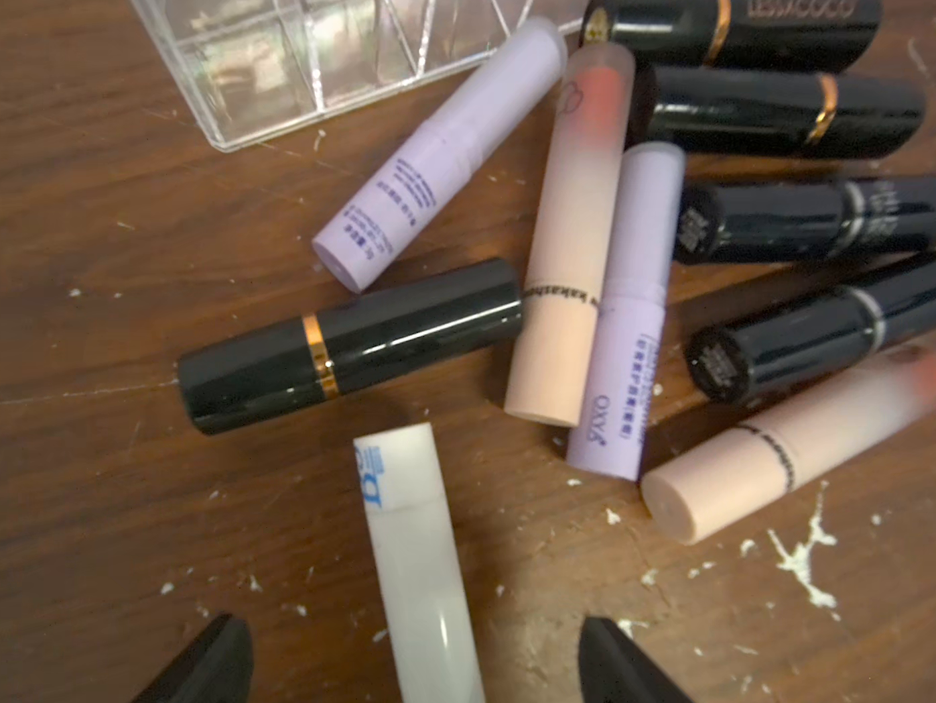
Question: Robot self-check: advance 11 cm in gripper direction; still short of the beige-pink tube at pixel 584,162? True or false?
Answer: false

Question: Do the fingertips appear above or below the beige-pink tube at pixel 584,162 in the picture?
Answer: below

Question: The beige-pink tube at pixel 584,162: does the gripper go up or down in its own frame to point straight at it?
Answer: up

